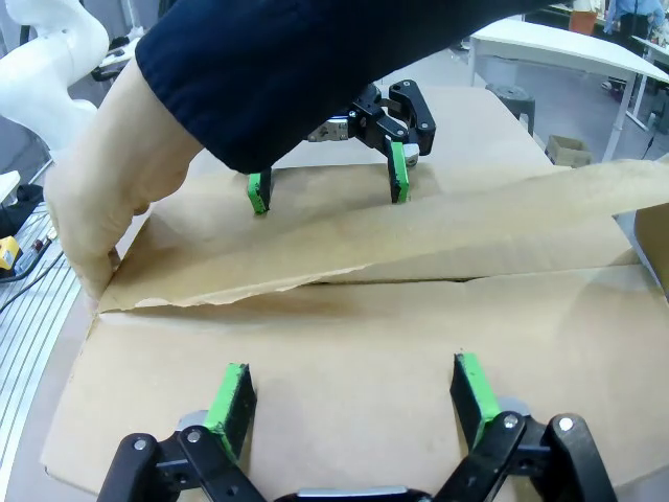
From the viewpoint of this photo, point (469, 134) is 526 mm away.
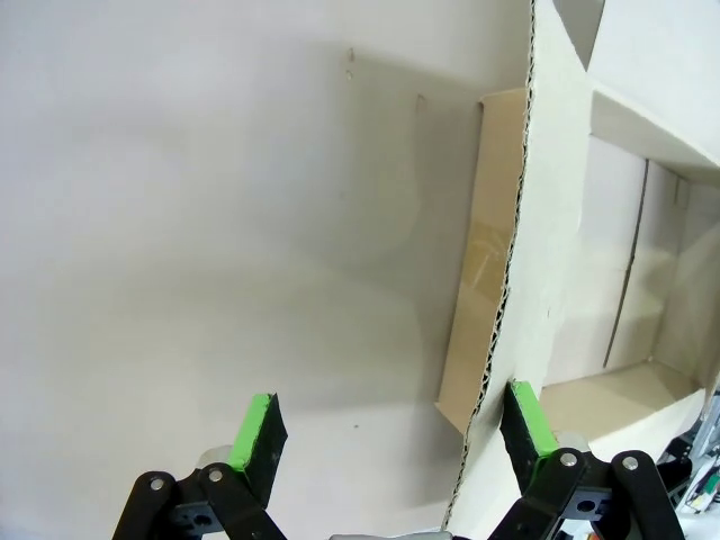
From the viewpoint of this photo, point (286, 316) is 271 mm away.
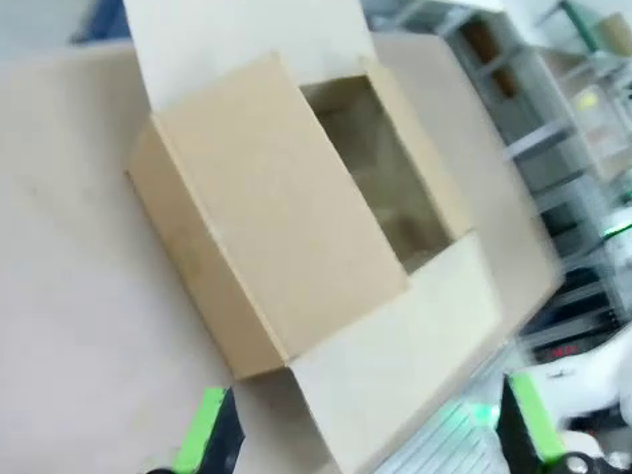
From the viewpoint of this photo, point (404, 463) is 717 mm away.
